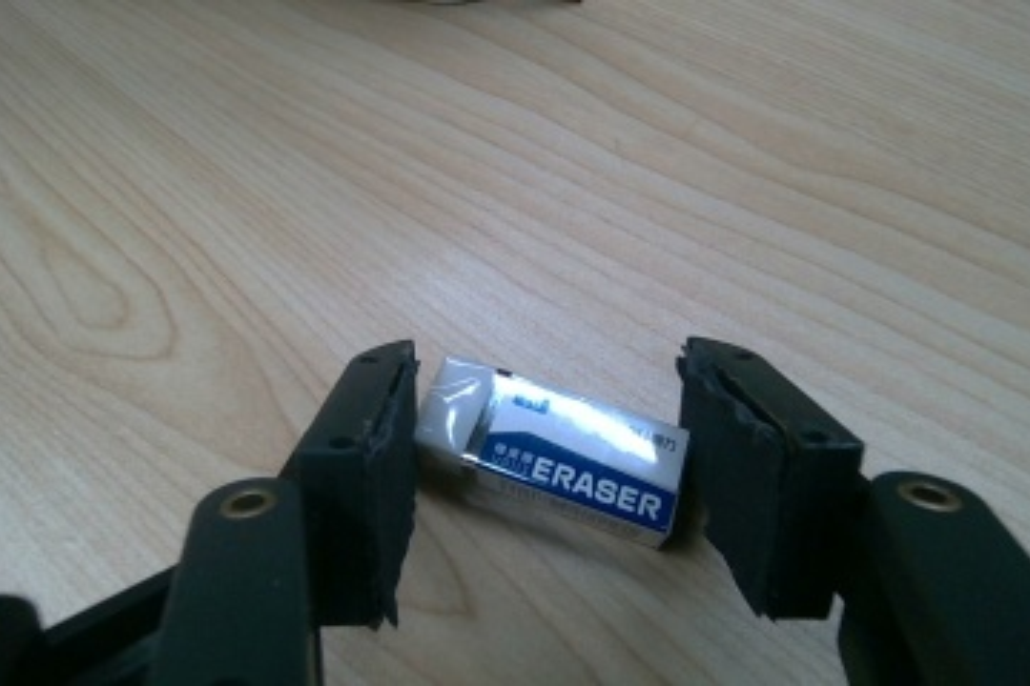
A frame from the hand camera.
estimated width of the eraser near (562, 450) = 0.015 m
